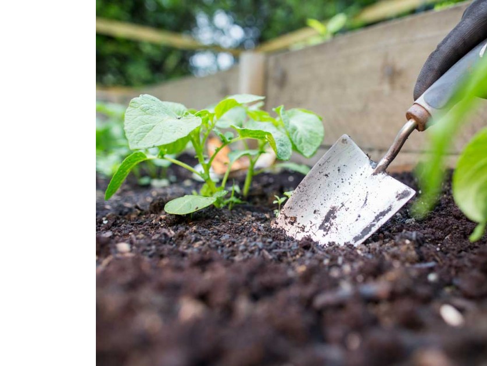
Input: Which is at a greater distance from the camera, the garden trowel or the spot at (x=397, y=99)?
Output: The spot at (x=397, y=99)
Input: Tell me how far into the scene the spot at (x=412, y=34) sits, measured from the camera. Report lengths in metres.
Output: 0.725 meters
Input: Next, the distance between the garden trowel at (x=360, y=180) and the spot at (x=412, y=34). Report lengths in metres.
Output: 0.316 meters
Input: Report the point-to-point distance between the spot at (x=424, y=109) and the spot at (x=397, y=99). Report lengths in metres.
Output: 0.303 meters
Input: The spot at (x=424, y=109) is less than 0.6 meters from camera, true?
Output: Yes
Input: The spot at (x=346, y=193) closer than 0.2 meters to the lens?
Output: No
